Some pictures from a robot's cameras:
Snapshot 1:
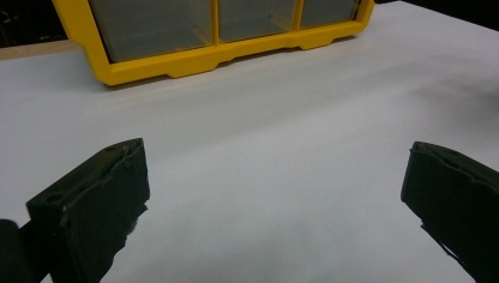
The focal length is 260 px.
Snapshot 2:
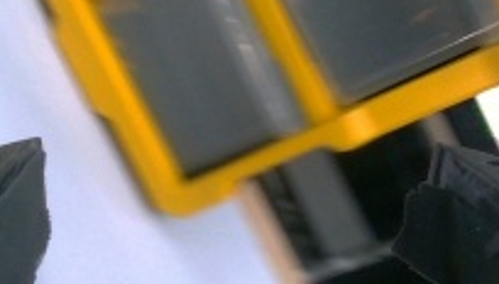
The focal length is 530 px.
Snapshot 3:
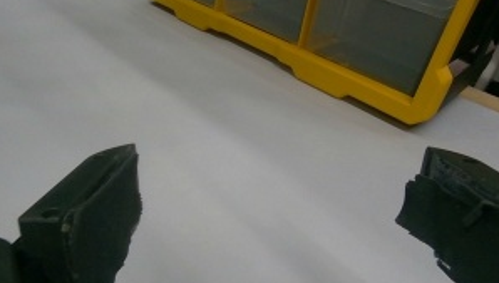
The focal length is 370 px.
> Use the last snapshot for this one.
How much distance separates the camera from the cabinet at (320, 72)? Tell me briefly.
Roughly 0.34 m.
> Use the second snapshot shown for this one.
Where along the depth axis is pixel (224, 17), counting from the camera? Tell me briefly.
The depth is 0.27 m.
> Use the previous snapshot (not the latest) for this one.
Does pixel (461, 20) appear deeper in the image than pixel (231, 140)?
nope
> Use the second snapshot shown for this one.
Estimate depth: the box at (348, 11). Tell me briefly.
Maybe 0.26 m.
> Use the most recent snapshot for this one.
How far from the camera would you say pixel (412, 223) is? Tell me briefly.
It's about 0.10 m away.
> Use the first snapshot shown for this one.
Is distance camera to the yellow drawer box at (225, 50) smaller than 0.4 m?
yep
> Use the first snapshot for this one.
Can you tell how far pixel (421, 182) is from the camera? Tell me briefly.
Close to 0.08 m.
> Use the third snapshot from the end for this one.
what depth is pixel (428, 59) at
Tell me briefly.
Depth: 0.38 m.
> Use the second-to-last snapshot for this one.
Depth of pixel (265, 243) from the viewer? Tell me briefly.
Its depth is about 0.45 m.
